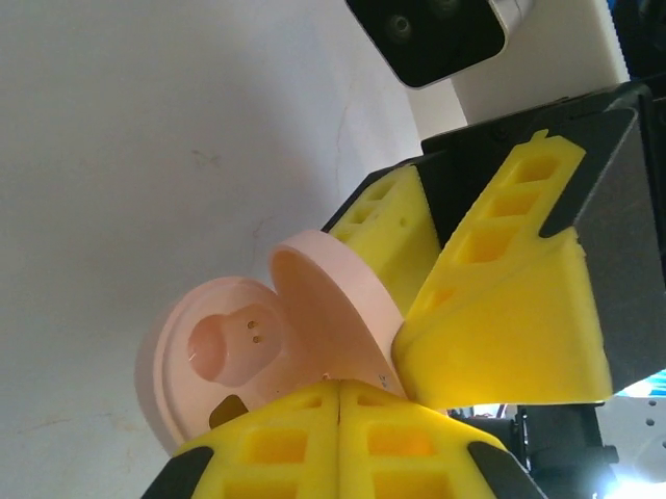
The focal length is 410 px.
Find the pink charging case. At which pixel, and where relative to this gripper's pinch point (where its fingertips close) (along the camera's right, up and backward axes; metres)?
(220, 355), offset (-0.030, 0.009, -0.007)

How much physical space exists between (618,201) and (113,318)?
0.485 feet

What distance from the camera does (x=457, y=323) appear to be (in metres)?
0.07

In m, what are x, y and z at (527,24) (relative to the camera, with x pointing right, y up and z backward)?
(0.056, 0.066, -0.118)

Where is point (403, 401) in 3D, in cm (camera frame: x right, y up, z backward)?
(1.3, -2.9, -7.8)

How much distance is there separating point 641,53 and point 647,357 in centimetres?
12.0

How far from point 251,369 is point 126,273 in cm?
7.2

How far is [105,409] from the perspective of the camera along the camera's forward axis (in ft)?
0.43

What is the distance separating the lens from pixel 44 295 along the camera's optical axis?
12.2 centimetres

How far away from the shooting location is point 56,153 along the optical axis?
0.435 ft

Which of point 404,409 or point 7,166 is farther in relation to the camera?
point 7,166

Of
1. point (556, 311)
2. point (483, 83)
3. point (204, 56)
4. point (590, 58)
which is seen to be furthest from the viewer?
point (204, 56)

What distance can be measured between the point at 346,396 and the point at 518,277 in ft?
0.13

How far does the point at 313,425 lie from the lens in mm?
70

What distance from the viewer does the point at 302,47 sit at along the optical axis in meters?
0.30

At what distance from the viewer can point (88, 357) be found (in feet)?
0.43

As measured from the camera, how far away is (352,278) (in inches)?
3.05

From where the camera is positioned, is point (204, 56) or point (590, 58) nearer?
point (590, 58)
